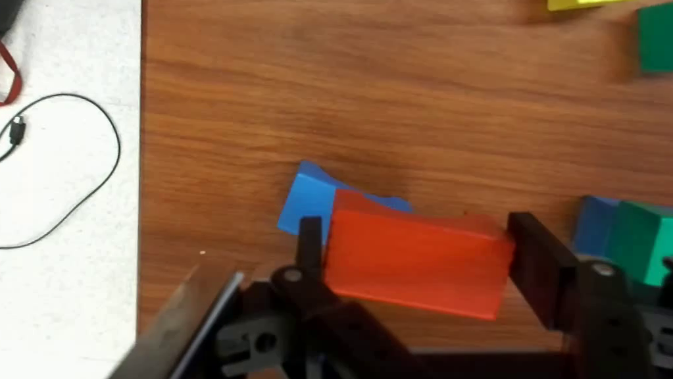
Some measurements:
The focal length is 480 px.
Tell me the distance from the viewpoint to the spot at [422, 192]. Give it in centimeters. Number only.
24.8
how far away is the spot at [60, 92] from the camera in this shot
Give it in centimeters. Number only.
103.4
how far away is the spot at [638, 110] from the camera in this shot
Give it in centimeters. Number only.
23.6
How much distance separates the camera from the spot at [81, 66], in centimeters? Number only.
101.9
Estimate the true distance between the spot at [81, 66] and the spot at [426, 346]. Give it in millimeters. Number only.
1015
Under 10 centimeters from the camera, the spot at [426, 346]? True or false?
false
